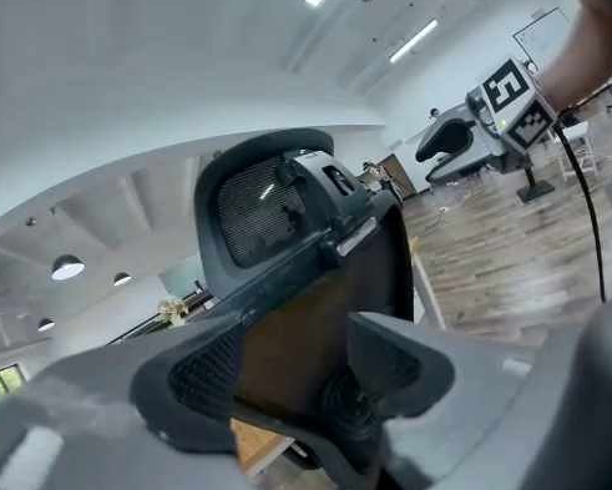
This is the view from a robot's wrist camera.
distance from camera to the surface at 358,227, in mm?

238 millimeters.

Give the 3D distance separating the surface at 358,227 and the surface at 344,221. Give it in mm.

40 millimeters.

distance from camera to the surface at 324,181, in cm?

20.6 centimeters.

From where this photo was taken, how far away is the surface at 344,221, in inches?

8.1 inches.

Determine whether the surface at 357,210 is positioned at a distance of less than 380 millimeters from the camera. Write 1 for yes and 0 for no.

1

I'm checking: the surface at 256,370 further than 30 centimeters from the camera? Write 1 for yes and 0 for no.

0

